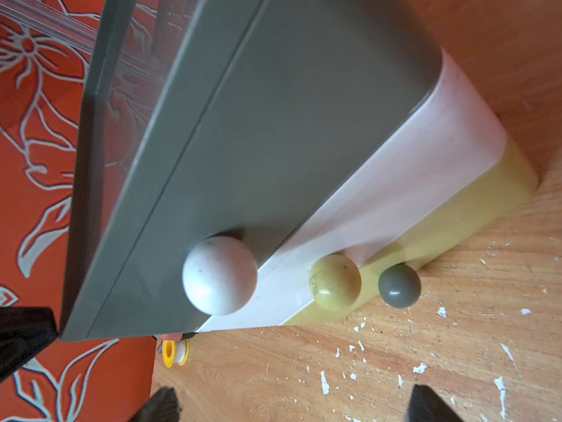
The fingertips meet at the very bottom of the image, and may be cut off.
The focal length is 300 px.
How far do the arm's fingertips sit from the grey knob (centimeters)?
13.0

